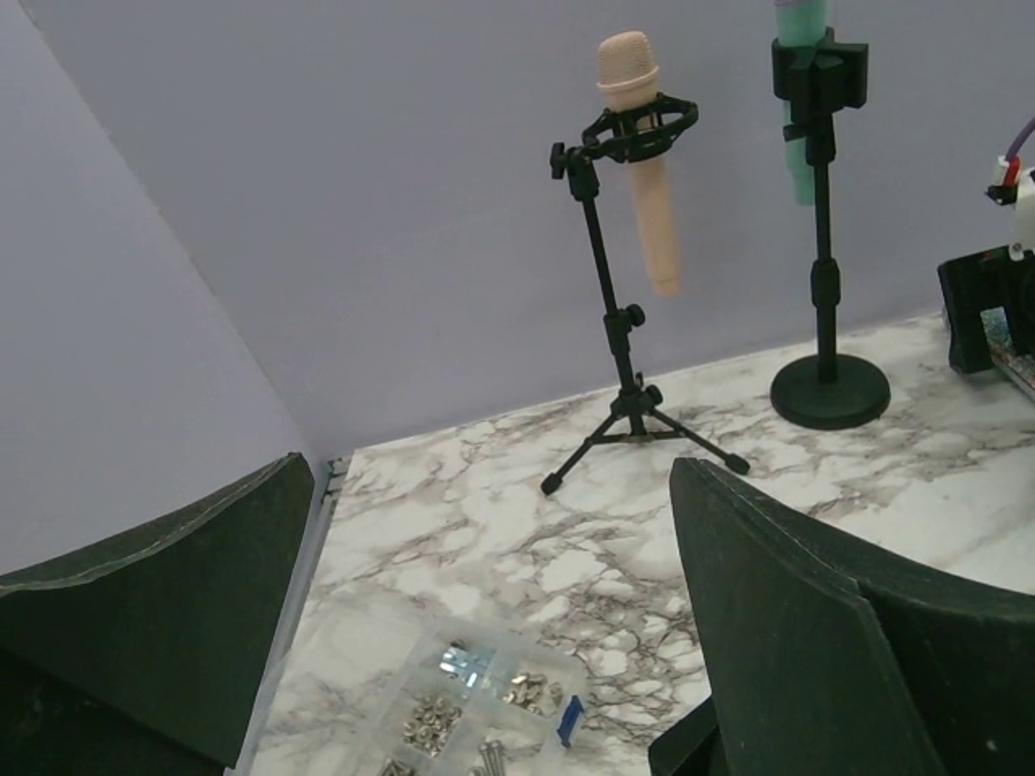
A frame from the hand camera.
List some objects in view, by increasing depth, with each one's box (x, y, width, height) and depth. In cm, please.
clear plastic organizer box: [340, 618, 247, 158], 47.9 cm
beige microphone: [598, 31, 84, 266], 50.1 cm
black round base stand: [770, 354, 121, 76], 60.8 cm
black tripod stand: [770, 29, 119, 401], 62.2 cm
black tripod stand: [540, 95, 209, 400], 62.8 cm

